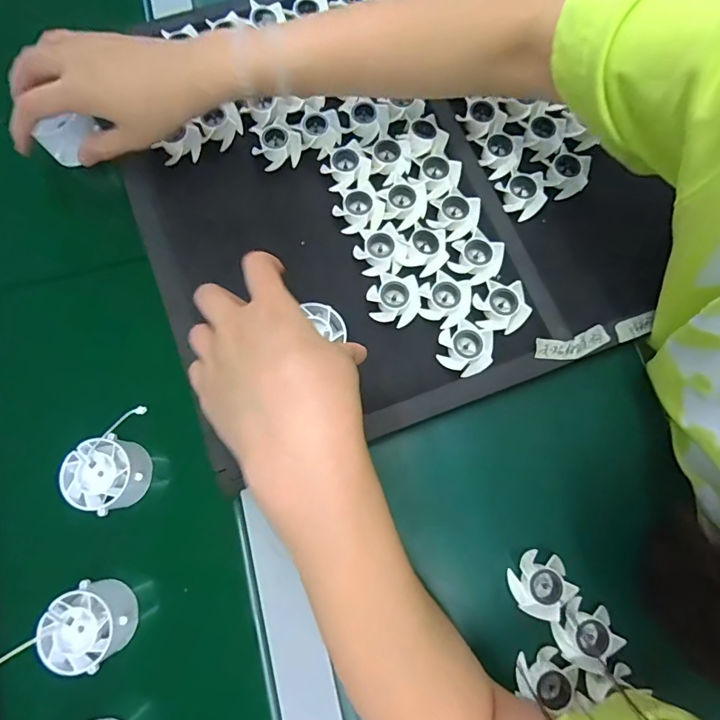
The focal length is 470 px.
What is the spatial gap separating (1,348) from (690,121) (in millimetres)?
503

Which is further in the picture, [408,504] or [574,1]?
[408,504]

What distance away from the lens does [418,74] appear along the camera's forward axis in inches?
12.58

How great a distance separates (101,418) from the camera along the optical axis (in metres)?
0.41

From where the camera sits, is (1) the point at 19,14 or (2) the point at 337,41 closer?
(2) the point at 337,41

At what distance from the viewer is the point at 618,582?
350 mm

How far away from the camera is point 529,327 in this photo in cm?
36.7

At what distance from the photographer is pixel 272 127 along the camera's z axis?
1.313 feet

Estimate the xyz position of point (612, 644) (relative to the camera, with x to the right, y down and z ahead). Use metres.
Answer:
(0.167, 0.188, 0.310)

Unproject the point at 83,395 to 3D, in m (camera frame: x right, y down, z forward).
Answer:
(-0.240, 0.031, 0.406)

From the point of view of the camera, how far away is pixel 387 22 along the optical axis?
0.973 feet

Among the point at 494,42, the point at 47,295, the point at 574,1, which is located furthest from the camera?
the point at 47,295

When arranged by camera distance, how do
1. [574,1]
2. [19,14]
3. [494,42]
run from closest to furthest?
1. [574,1]
2. [494,42]
3. [19,14]

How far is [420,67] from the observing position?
314mm

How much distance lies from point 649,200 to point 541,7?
0.582ft

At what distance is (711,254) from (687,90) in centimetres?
10.0

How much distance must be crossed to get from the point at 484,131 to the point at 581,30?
5.80 inches

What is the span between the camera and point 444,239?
376 mm

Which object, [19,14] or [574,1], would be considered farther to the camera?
[19,14]

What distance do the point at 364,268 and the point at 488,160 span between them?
0.477ft

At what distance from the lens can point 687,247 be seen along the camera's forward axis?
293mm

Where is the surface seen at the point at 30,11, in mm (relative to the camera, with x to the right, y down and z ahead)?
(-390, -413, 554)

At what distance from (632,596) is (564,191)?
0.32 meters
